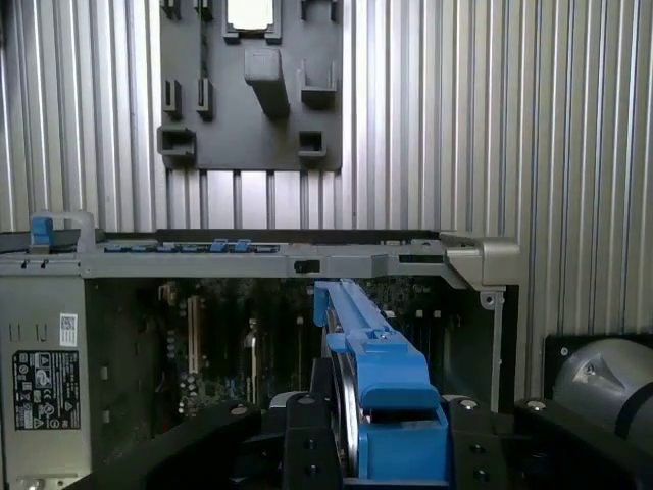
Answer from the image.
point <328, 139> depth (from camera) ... 46.7 centimetres
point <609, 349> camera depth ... 47.1 centimetres
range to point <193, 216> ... 46.8 centimetres
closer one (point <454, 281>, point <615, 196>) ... point <454, 281>
